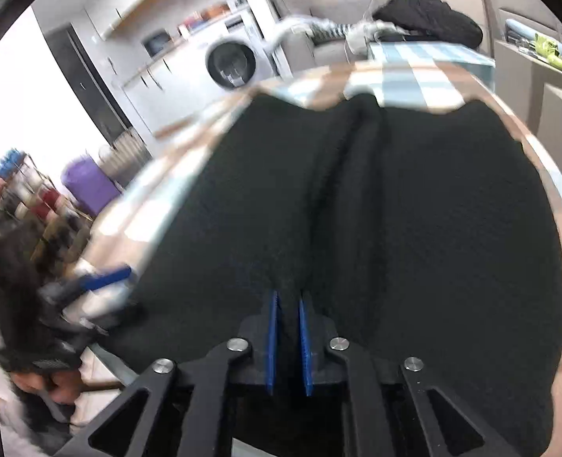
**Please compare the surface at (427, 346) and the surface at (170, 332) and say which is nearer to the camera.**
The surface at (427, 346).

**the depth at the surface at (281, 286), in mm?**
Roughly 126 mm.

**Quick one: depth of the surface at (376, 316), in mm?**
Roughly 110 mm.

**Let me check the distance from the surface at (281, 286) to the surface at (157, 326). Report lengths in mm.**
Roughly 105 mm.

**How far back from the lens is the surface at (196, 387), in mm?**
Roughly 53 mm.

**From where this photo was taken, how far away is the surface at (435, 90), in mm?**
Roughly 283 mm.

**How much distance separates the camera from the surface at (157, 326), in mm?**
Roughly 152 mm.

